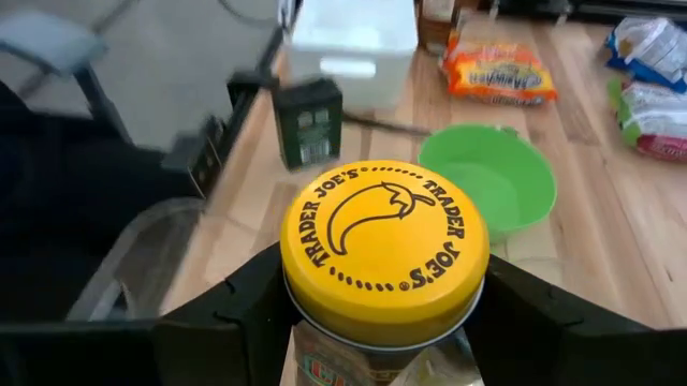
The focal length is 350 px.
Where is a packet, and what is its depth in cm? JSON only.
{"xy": [649, 107], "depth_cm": 37.7}
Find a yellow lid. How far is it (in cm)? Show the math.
Position in the image: (384, 239)
Edges: (282, 253), (487, 253)
Size in the image = 487 − 282 = 205 px
Real size ≈ 4.5 cm
Distance = focal length × real size / size in the image = 350 × 4.5 / 205 = 7.7 cm
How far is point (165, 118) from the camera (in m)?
1.553
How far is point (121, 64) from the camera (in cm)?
177.8
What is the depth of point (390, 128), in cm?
39.6
